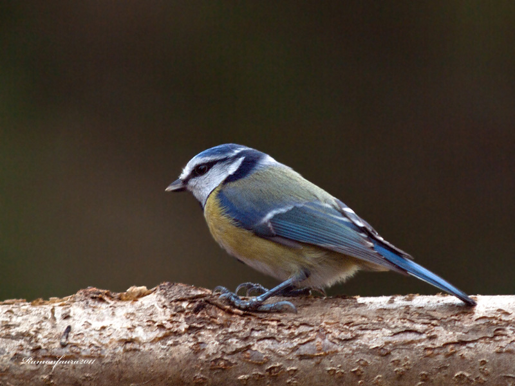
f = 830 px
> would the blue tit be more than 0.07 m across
no
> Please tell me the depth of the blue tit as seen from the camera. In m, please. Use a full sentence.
The depth of the blue tit is 0.267 m.
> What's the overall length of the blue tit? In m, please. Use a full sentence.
A ruler laid along the blue tit would read about 0.105 m.
